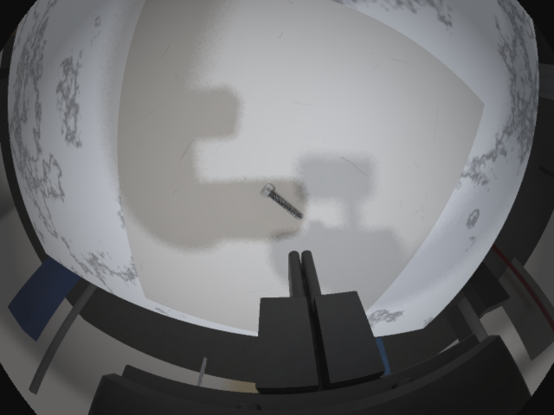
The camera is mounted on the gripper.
(1) Determine whether the bolt at (x=280, y=201) is positioned at a distance of less than 0.1 m from the camera. Reply YES or NO.
Solution: NO
(2) Is the point at (x=473, y=130) further away from the camera than the point at (x=86, y=207)? Reply YES or NO.
Solution: NO
(3) What's the range from the camera to the point at (x=229, y=273)?
Solution: Its depth is about 0.214 m.
